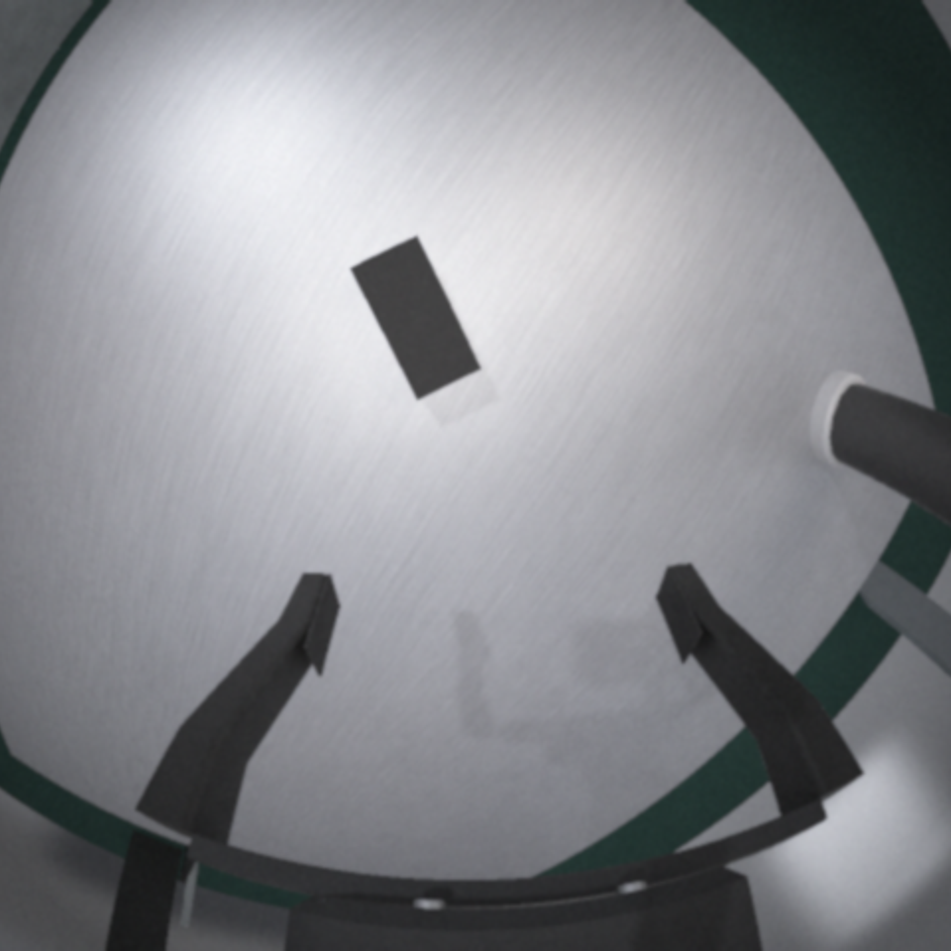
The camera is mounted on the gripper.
the point at column 337, row 571 horizontal side vs hand - left
lateral move to align with the block at pixel column 415, row 317 - 4 cm left
the point at column 139, row 551 side relative to gripper (left/right) - left
TCP to the block at pixel column 415, row 317 along tool axis - 11 cm
the point at column 734, row 96 L/R of the fingertips - right
